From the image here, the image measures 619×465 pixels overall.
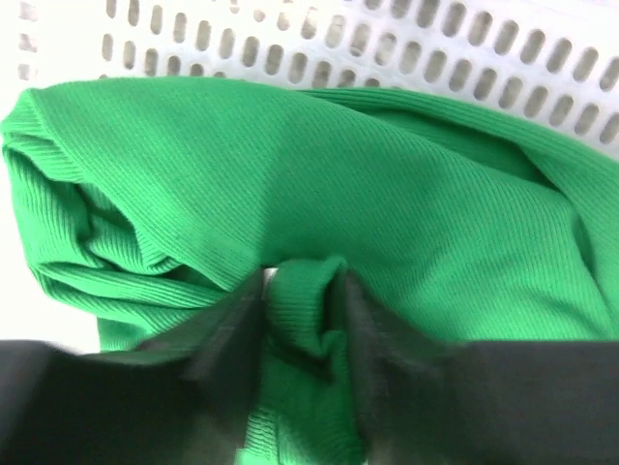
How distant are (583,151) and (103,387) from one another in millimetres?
140

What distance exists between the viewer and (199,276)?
5.69 inches

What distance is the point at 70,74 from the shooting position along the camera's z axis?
0.522 feet

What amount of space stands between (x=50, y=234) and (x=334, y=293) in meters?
0.101

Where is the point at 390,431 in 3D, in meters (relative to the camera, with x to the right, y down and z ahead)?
(0.012, 0.033, 0.062)

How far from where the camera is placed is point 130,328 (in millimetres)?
160

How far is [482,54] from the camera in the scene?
13.3 centimetres

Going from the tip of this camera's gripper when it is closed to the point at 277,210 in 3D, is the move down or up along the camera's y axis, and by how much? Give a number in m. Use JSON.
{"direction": "up", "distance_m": 0.025}

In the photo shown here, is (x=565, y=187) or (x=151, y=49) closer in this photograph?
(x=565, y=187)

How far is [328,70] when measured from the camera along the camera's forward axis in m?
0.142

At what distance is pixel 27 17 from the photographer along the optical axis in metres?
0.155

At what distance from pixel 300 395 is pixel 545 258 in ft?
0.304

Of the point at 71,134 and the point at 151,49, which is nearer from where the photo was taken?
the point at 71,134

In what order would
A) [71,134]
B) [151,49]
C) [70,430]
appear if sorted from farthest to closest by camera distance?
1. [151,49]
2. [71,134]
3. [70,430]

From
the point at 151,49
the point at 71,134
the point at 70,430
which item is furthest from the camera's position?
the point at 151,49

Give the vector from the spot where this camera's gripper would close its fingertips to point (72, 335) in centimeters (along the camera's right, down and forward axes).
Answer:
(-13.2, 4.0, 6.1)

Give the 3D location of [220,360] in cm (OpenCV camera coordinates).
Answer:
(-2.0, 2.7, 8.0)

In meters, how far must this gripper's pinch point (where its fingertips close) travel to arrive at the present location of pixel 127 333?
0.081

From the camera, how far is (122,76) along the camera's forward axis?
155mm

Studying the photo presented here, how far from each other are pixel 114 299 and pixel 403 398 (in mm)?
136

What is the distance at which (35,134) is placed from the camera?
12.1cm

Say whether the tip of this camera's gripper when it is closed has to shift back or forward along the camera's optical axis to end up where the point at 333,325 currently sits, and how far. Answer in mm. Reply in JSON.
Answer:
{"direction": "back", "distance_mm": 25}

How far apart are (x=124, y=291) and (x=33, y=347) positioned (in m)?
0.119

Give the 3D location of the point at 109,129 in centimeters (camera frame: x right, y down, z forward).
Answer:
(-6.4, -3.1, 11.6)

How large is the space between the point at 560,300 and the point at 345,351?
0.261 feet

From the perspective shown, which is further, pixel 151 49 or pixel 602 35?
pixel 151 49

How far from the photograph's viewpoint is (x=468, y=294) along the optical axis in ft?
0.441
